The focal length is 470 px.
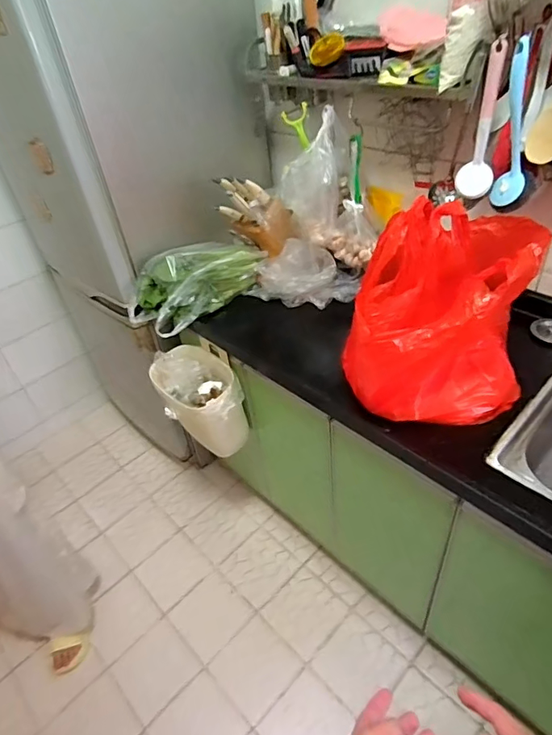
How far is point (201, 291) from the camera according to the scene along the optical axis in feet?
4.126

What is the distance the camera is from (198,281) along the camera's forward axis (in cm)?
125.2

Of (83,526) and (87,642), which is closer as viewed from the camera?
(87,642)

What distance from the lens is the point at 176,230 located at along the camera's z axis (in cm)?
164.1

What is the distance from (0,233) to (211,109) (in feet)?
2.788

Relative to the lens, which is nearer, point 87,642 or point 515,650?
point 515,650

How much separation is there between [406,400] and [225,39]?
3.995 feet

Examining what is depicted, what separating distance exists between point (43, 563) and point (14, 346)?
969mm

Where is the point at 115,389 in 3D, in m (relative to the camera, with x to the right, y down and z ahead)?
(-0.695, 0.094, 2.027)

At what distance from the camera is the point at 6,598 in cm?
123.4

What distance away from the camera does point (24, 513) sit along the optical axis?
1198 millimetres

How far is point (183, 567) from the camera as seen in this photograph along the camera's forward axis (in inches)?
62.56

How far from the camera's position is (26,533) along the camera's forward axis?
3.926ft

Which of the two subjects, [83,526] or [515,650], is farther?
[83,526]

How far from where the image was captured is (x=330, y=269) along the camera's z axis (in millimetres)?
1197

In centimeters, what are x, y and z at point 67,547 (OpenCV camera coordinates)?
(-61.3, 52.9, 138.0)

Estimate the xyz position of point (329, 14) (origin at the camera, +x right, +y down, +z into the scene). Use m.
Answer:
(0.132, -0.866, 1.153)

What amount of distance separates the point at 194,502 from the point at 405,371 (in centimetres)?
119.4

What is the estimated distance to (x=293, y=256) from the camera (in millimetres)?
1249

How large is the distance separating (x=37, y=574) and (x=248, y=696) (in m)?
0.679

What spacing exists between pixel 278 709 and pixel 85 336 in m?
1.467

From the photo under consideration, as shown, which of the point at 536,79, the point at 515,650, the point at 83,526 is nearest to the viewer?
the point at 536,79

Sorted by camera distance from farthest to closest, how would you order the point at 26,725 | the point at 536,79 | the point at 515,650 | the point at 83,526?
1. the point at 83,526
2. the point at 26,725
3. the point at 515,650
4. the point at 536,79
